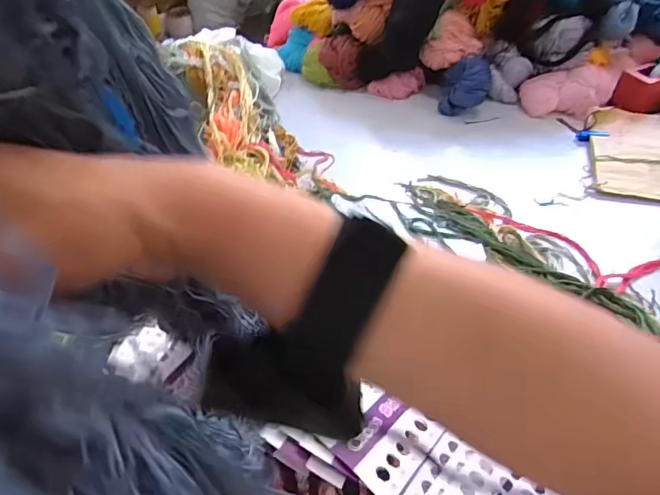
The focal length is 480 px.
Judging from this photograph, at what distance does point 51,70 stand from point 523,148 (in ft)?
2.578

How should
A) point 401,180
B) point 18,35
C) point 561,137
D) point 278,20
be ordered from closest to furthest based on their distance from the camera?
point 18,35
point 401,180
point 561,137
point 278,20

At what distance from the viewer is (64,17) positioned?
0.483 ft

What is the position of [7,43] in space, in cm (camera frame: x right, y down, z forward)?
(-9.7, -6.2, 14.4)

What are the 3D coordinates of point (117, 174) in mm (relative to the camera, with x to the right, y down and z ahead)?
(-70, -24, 156)

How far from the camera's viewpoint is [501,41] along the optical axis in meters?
0.879

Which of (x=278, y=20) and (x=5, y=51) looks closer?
(x=5, y=51)

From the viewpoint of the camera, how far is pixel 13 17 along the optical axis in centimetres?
13.8

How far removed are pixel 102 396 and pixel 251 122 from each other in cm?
66.7

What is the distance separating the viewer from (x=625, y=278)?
0.597m

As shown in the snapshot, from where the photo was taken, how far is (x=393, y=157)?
80.2 cm

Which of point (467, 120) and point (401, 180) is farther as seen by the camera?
point (467, 120)

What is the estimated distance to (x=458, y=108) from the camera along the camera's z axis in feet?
2.861

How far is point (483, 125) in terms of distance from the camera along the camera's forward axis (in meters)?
0.850

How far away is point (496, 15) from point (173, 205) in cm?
87.5

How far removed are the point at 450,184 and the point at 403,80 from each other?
293 millimetres

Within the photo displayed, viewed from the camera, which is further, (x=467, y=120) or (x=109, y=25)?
(x=467, y=120)

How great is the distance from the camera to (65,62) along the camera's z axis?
0.519ft

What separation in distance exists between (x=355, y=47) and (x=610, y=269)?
587 millimetres

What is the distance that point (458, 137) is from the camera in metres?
0.844

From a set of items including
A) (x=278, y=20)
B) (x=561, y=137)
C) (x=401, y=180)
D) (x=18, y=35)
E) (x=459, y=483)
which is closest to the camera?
(x=18, y=35)

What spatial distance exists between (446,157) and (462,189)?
121 millimetres

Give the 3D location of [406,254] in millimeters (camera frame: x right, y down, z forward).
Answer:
(24, 2, 150)
